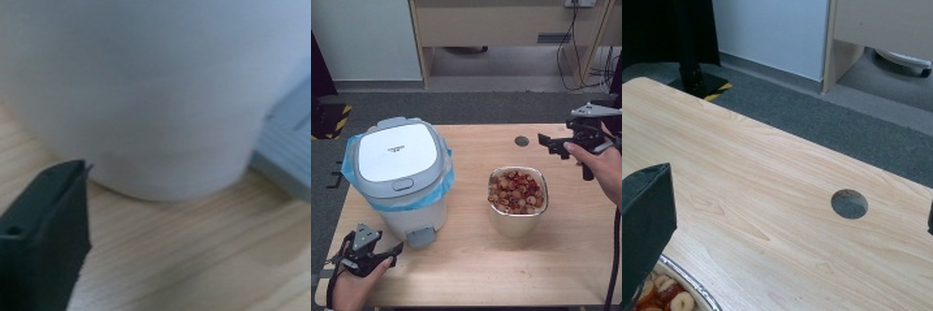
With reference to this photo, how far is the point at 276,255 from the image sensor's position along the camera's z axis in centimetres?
14.9

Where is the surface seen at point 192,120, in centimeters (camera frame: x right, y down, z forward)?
(1.0, -1.0, 11.2)

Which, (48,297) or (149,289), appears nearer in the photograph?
(48,297)

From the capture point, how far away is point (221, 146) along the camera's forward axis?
12.8 cm

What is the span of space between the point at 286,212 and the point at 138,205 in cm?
5.9

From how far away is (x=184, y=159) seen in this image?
5.12 inches

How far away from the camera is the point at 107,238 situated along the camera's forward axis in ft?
0.51

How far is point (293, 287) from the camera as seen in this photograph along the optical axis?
0.467 feet

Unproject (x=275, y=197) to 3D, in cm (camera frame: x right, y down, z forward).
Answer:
(4.9, 1.7, 16.2)

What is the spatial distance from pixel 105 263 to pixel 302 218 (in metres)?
0.08

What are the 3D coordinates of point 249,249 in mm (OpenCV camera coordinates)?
(36, 36, 151)

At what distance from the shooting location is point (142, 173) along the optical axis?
13.9cm

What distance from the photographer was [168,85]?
0.10 meters

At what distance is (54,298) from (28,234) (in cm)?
1.6

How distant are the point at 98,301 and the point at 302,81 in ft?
0.37

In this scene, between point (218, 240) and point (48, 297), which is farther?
point (218, 240)

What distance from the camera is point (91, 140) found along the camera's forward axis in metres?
0.13

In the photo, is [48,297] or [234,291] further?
[234,291]

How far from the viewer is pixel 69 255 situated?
85 mm

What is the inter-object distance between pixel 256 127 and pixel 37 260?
0.09 meters
